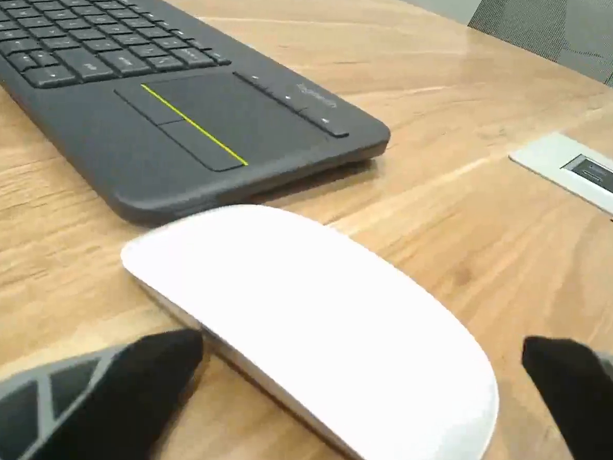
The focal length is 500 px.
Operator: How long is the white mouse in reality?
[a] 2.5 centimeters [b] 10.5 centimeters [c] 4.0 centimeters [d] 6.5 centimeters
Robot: b
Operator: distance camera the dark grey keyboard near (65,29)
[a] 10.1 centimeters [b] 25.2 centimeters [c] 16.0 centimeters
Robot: b
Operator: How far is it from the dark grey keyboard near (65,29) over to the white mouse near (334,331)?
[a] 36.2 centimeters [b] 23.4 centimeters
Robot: b
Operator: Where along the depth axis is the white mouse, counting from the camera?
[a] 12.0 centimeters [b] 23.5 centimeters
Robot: a
